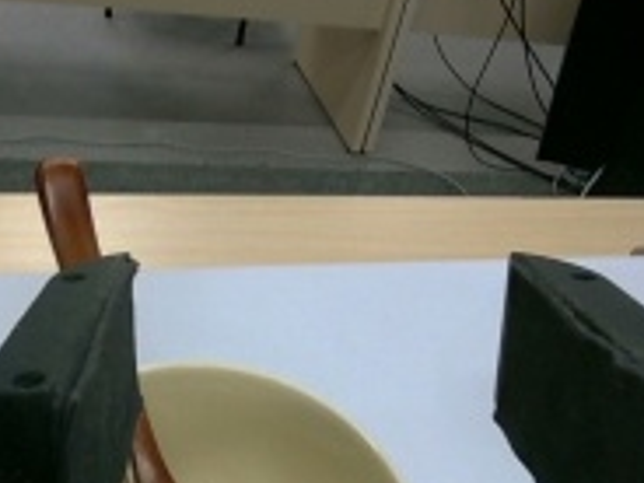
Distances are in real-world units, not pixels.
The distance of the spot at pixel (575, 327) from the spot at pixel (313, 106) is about two hundred eight centimetres.
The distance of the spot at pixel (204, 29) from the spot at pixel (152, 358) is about two hundred twenty centimetres.
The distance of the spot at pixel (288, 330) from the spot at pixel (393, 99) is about one hundred ninety-six centimetres.
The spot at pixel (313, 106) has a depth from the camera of two hundred thirteen centimetres.
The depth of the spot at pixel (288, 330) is thirty-seven centimetres.
